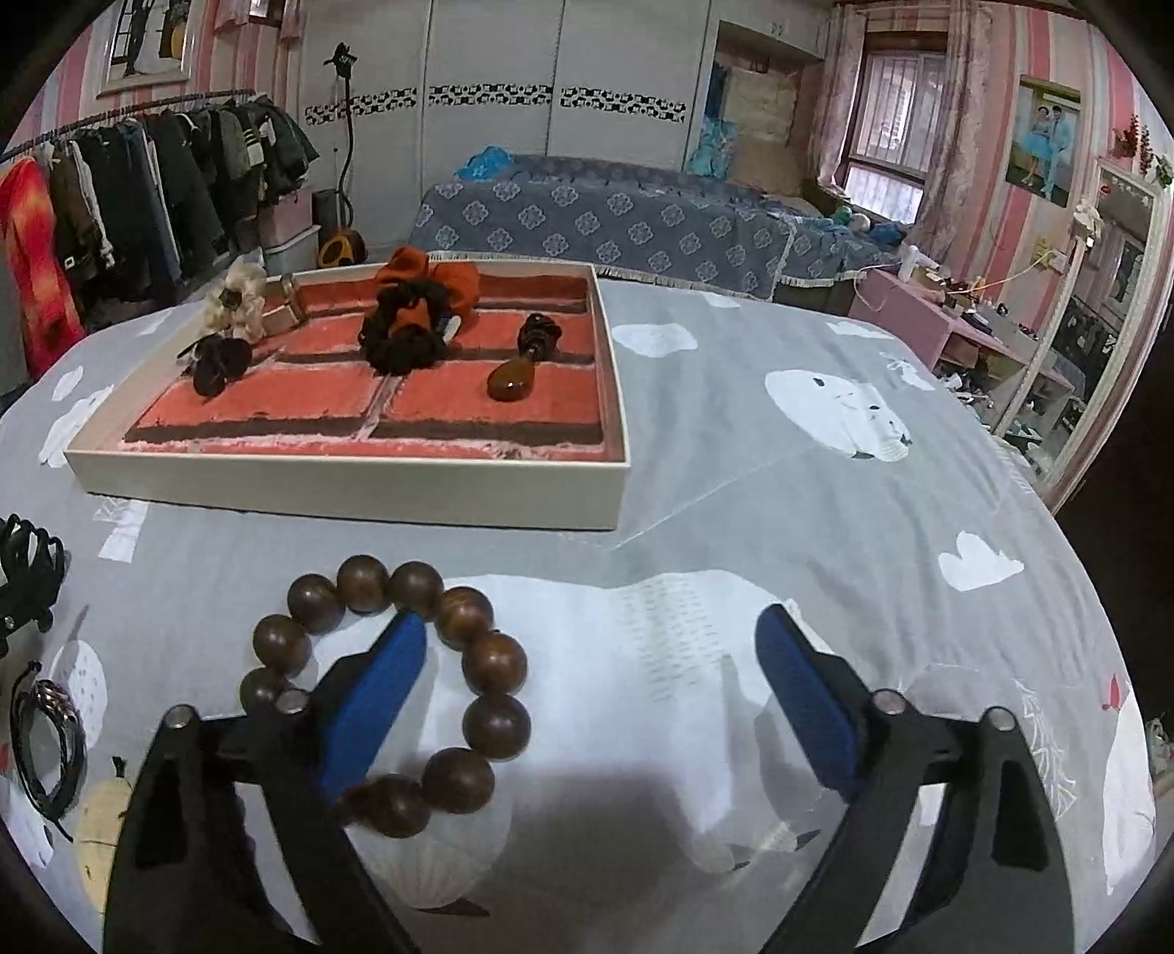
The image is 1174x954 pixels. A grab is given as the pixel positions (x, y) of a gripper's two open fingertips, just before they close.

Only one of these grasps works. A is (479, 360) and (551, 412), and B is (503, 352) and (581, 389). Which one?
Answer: A

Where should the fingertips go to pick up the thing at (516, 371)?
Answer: [[478, 364], [558, 404]]

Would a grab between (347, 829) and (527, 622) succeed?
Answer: Yes

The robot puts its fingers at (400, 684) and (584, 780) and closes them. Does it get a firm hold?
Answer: Yes

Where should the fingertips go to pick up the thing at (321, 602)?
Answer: [[417, 659], [508, 583]]

